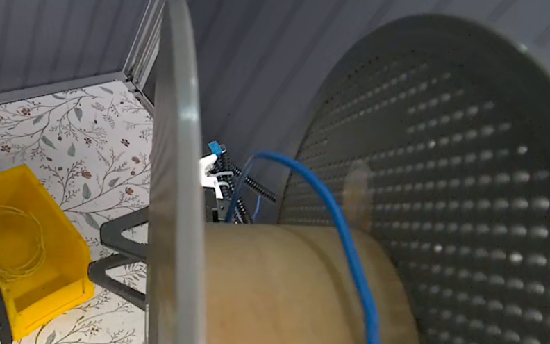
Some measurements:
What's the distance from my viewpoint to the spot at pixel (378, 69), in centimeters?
15.5 cm
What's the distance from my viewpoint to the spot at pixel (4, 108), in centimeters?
70.5 cm
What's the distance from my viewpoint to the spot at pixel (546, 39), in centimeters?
65.6 cm
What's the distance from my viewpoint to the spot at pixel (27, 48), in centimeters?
73.7 cm
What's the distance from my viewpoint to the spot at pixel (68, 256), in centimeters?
55.0 cm
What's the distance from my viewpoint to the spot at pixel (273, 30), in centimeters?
82.5 cm
